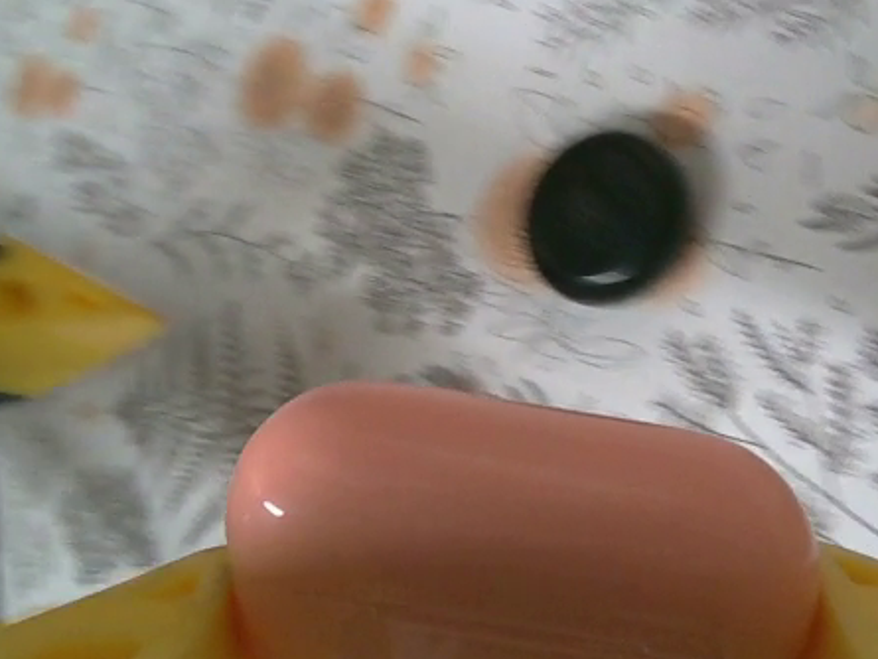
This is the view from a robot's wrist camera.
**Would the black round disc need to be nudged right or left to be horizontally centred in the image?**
Left.

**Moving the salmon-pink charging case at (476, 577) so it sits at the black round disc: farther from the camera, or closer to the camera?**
Farther.

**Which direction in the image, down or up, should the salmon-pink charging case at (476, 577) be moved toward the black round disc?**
Up.

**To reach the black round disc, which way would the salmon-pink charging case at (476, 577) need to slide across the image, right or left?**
Right.

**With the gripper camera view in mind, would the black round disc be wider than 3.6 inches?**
No.

